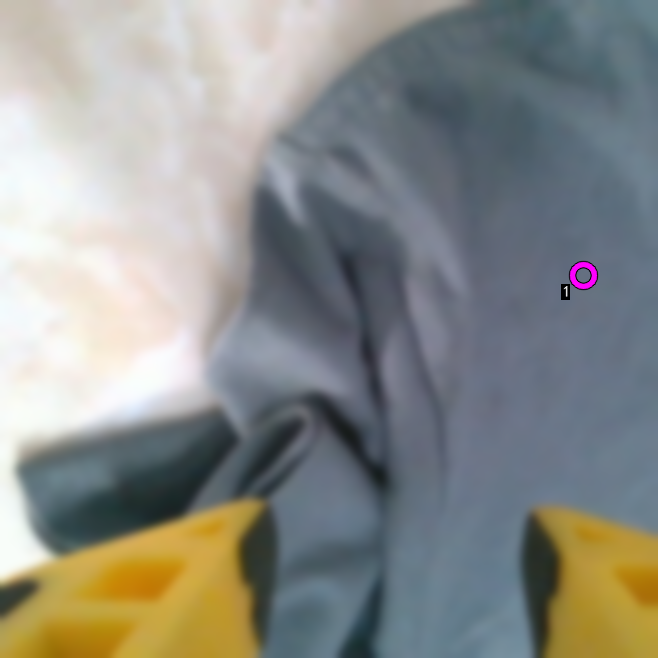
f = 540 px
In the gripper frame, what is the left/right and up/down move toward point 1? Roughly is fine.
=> right 7 centimetres, then up 0 centimetres
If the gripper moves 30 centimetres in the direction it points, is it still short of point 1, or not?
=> no
